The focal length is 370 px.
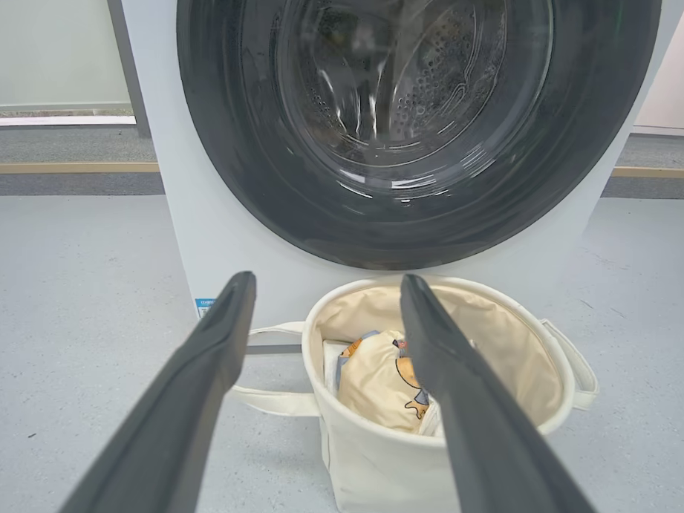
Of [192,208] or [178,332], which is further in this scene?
[178,332]

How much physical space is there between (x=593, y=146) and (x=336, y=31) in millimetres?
323

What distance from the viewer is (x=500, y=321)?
52.7cm

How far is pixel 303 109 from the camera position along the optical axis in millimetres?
439

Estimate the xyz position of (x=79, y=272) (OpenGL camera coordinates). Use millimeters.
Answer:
(-631, -39, -867)

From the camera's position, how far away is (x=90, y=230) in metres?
1.024

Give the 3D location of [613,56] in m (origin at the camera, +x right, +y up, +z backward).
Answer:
(0.283, 0.209, -0.369)

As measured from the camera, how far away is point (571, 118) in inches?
16.24

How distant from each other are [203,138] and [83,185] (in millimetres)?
1126

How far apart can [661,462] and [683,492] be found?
0.044 meters

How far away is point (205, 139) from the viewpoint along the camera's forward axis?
398 mm

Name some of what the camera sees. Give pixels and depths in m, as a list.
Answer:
- basket [387, 468]: 0.390 m
- clothes [374, 383]: 0.463 m
- door [223, 134]: 0.393 m

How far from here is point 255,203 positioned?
444mm

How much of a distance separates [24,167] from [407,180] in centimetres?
131.4

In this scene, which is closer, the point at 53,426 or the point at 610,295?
the point at 53,426

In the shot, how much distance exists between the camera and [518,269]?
60.0 centimetres

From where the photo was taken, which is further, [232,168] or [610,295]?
[610,295]

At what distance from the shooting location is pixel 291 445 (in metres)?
0.560
